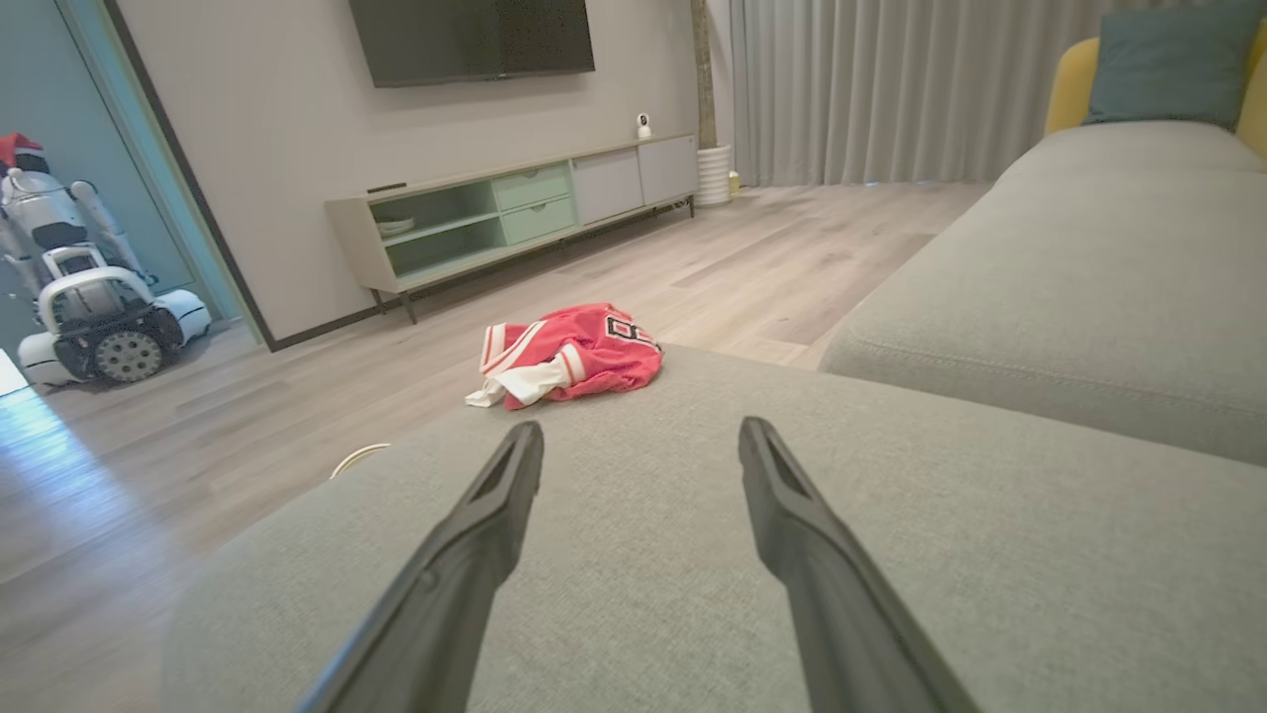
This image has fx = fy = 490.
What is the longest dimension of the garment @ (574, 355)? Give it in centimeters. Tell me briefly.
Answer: It measures roughly 18.4 cm.
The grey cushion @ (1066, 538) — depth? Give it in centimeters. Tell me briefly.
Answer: It's about 22.7 cm away.
